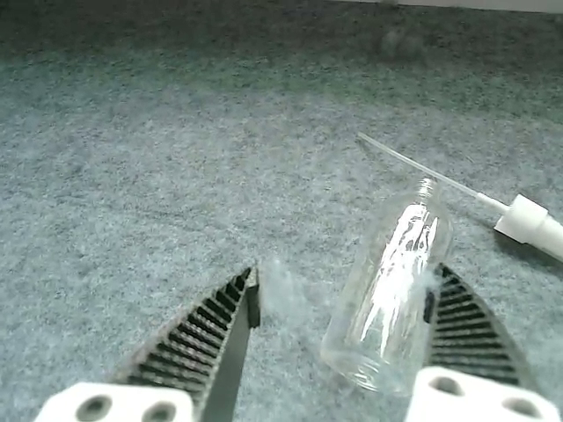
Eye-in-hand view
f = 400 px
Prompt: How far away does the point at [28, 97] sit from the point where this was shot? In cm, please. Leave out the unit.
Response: 34.6

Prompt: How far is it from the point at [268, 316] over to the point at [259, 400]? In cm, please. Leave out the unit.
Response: 4.0

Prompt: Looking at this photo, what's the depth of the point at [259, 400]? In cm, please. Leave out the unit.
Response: 18.3

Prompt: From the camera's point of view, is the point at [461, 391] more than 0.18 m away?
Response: Nope

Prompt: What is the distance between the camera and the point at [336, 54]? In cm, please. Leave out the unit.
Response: 34.8

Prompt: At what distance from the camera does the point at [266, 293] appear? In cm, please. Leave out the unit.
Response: 21.4

